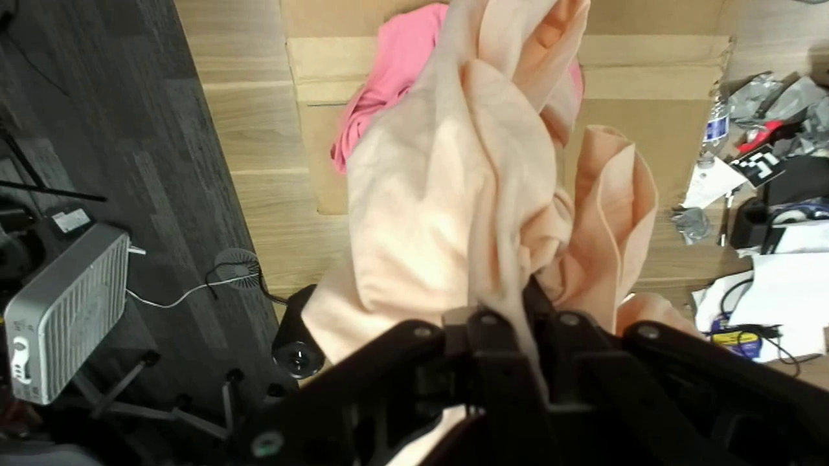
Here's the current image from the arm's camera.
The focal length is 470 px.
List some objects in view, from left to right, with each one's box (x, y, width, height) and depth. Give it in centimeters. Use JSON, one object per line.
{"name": "gray metal heater", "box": [5, 224, 125, 181], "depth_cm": 168.6}
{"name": "cardboard sheet", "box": [282, 0, 458, 214], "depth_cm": 50.2}
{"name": "pink cloth", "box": [331, 3, 253, 170], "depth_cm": 49.0}
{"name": "white paper sheet", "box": [681, 158, 66, 51], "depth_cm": 85.3}
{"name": "white paper sheet", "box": [692, 271, 134, 92], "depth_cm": 105.6}
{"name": "plastic water bottle", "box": [698, 87, 32, 81], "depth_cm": 74.9}
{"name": "white paper sheet", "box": [731, 252, 98, 76], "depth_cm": 95.5}

